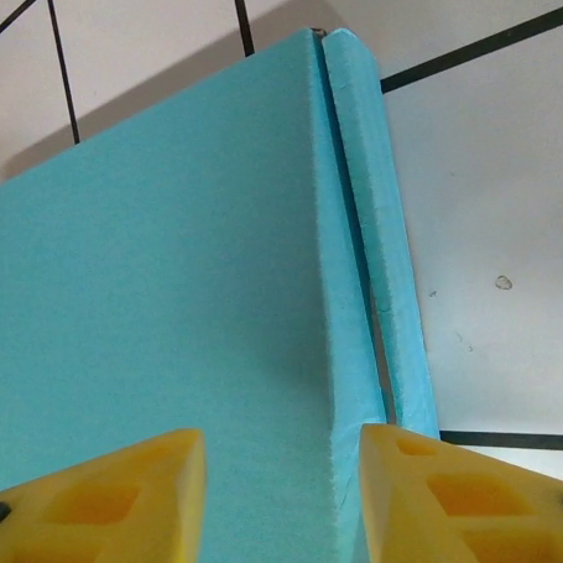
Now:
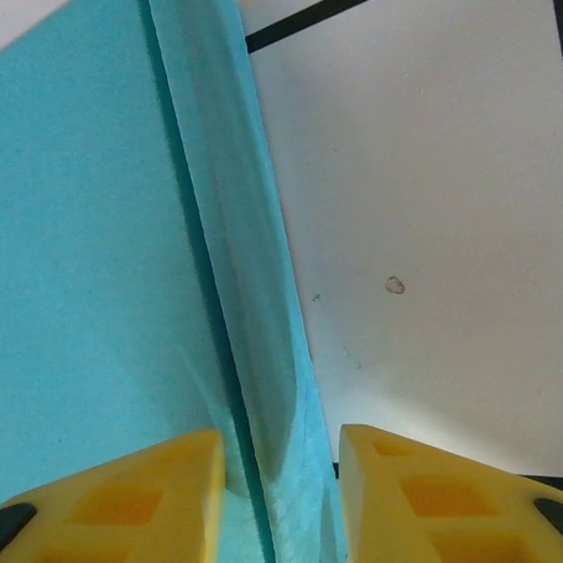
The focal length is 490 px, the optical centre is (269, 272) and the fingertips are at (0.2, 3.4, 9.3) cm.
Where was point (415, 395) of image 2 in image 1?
[520, 373]
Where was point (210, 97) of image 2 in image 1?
[369, 141]
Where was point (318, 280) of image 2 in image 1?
[435, 279]
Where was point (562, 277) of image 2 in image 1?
out of view
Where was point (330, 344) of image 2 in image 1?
[445, 332]
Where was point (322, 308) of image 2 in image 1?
[438, 302]
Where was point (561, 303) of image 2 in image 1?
out of view
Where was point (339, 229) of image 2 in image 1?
[455, 237]
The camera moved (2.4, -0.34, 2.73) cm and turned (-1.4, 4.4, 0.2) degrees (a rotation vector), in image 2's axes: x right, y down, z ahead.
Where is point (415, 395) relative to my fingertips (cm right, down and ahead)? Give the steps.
Same point in image 1: (520, 373)
Lens distortion: small
With the camera's turn undone = (520, 373) rotated by (1.4, -4.4, -0.2) degrees = (474, 356)
Shift in x = 474 − 415 = 59 px
Pixels from centre = 474 − 269 = 205 px
Depth = (focal length × move right − pixels from centre × move ahead) ÷ shift = (490 × 2.4 − 205 × 2.73) ÷ 59 = (1176 − 559.65) ÷ 59 = 616.35 ÷ 59 = 10.4 cm
Right of the camera = (x − centre x) × depth ÷ focal length = (415 − 269) × 10.4 ÷ 490 = 3.1 cm
Down from the camera = (y − centre y) × depth ÷ focal length = (395 − 272) × 10.4 ÷ 490 = 2.6 cm
Offset = (right, down, depth) − fingertips = (3.1, 2.6, 10.4) − (0.2, 3.4, 9.3) = (2.9, -0.8, 1.1) cm
If I closed now, would that point be between the fingertips? maybe
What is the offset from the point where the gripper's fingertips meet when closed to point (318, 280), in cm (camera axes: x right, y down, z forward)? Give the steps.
Same point in image 1: (435, 279)
Lens distortion: small
With the camera's turn undone = (435, 279) rotated by (1.4, -4.4, -0.2) degrees = (394, 266)
Shift in x = 394 − 318 = 76 px
Pixels from centre = 394 − 269 = 125 px
Depth = (focal length × move right − pixels from centre × move ahead) ÷ shift = (490 × 2.4 − 125 × 2.73) ÷ 76 = (1176 − 341.25) ÷ 76 = 834.75 ÷ 76 = 11.0 cm
Right of the camera = (x − centre x) × depth ÷ focal length = (318 − 269) × 11.0 ÷ 490 = 1.1 cm
Down from the camera = (y − centre y) × depth ÷ focal length = (280 − 272) × 11.0 ÷ 490 = 0.2 cm
Offset = (right, down, depth) − fingertips = (1.1, 0.2, 11.0) − (0.2, 3.4, 9.3) = (0.9, -3.2, 1.7) cm
If I closed now, would that point be between the fingertips? no
